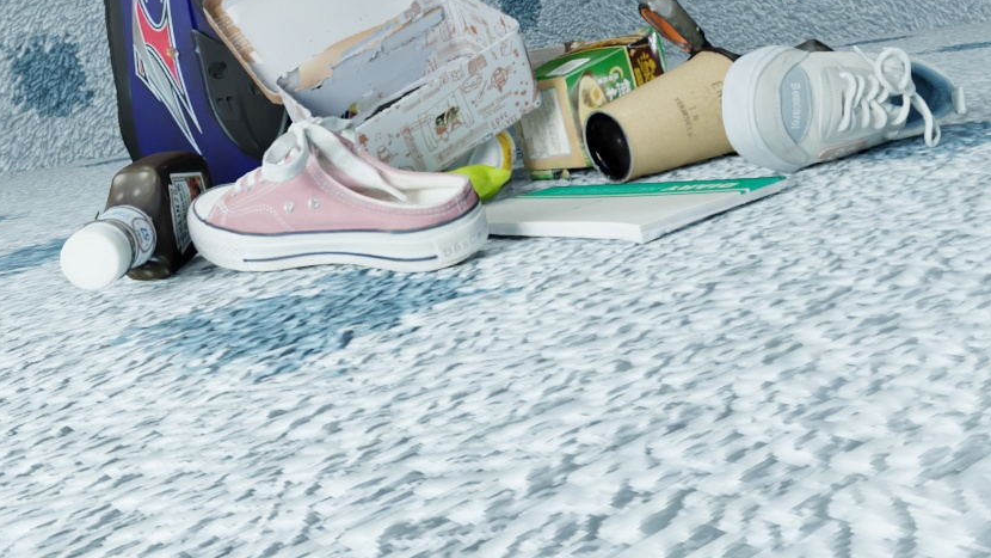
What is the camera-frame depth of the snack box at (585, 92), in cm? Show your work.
Edges: (566, 43), (565, 176)
Actual span across the line of sight ≈ 11.5 cm
Span in pixels = √((566 - 565)² + (176 - 43)²) = 133 px
Focal length ≈ 1100 px
Distance = focal length · actual span / span in pixels = 1100 · 11.5 / 133 = 95.1 cm
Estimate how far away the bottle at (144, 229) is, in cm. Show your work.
Edges: (196, 153), (95, 289)
Actual span across the line of sight ≈ 11.3 cm
Span in pixels = √((196 - 95)² + (289 - 153)²) = 169 px
Distance = focal length · actual span / span in pixels = 1100 · 11.3 / 169 = 73.6 cm
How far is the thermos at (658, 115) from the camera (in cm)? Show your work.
Edges: (585, 139), (721, 101)
Actual span across the line of sight ≈ 11.3 cm
Span in pixels = √((721 - 585)² + (139 - 101)²) = 141 px
Distance = focal length · actual span / span in pixels = 1100 · 11.3 / 141 = 88.2 cm
